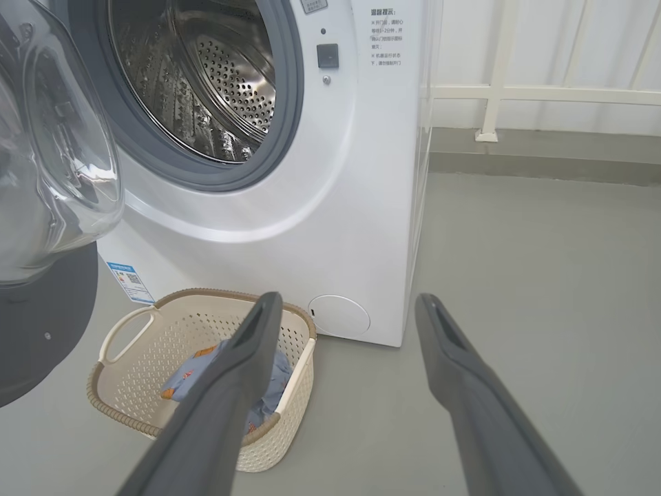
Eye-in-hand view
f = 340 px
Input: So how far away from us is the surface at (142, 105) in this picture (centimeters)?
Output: 49.4 centimeters
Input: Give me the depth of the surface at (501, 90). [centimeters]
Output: 94.0 centimeters
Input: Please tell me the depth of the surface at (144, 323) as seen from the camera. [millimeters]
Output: 657 millimeters
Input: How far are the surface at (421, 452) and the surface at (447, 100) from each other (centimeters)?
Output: 98.5 centimeters
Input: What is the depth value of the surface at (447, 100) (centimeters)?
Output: 105.9 centimeters
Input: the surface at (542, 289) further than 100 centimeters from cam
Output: No
